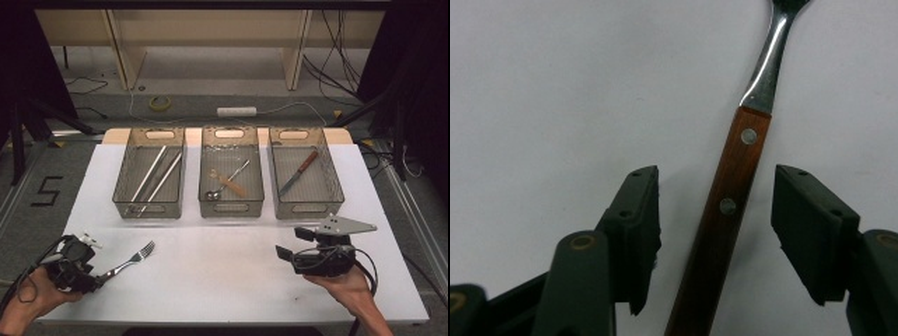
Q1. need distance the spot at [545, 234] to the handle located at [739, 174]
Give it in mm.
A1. 83 mm.

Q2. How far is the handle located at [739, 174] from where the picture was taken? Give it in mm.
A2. 98 mm.

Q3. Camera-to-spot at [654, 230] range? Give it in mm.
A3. 85 mm.

